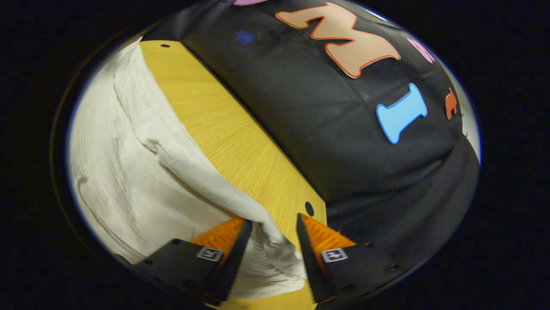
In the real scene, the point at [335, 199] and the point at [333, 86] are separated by 0.498 m, point to point.
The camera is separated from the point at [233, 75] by 0.382 m.
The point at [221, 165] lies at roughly 0.231 m from the camera.
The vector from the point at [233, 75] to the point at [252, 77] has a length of 0.077 m.
